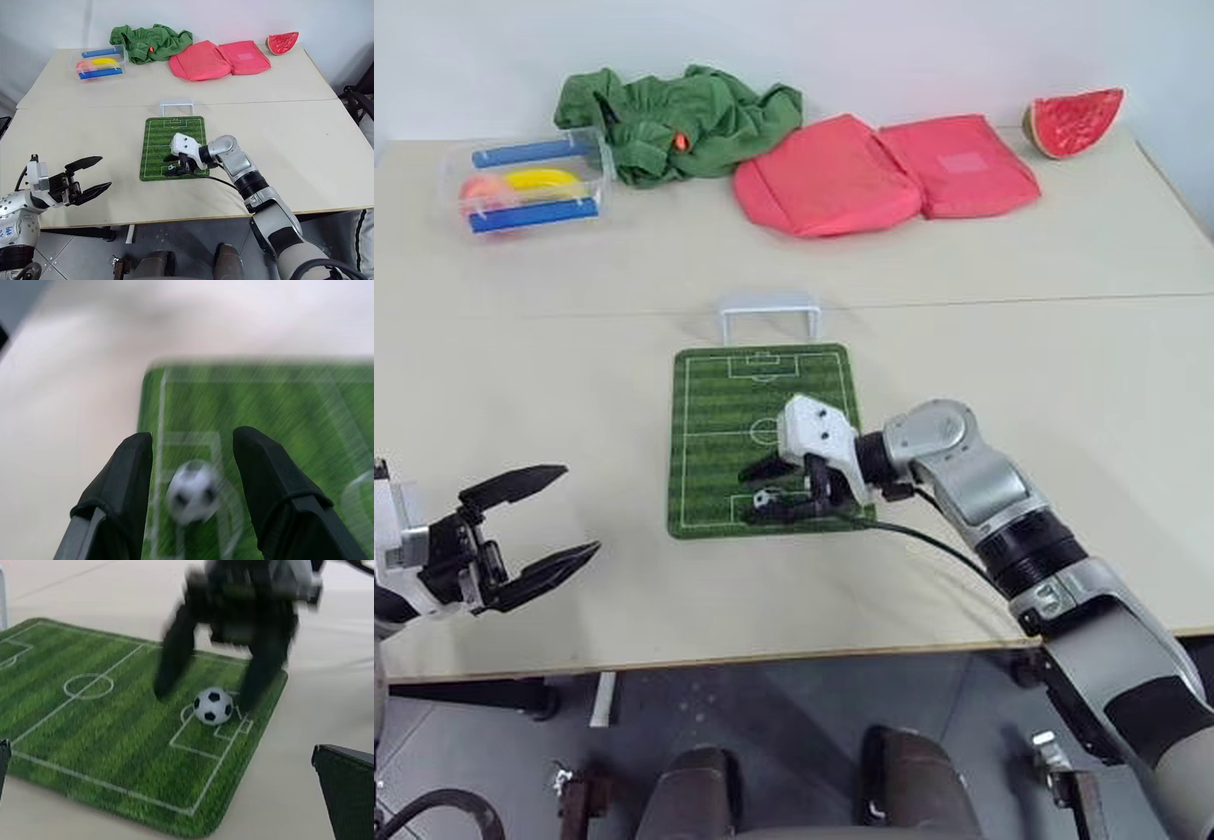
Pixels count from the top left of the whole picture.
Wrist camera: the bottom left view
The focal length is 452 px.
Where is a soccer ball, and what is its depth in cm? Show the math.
Position in the image: (213, 706)
Opposite edges: (213, 687), (213, 725)
Size in the image = 725 - 687 = 38 px
Physical size ~ 2.3 cm
Depth = focal length * physical size / size in the image = 452 * 2.3 / 38 = 27.4 cm
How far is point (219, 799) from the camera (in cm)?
20.8
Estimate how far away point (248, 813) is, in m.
0.203
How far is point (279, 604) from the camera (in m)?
0.247
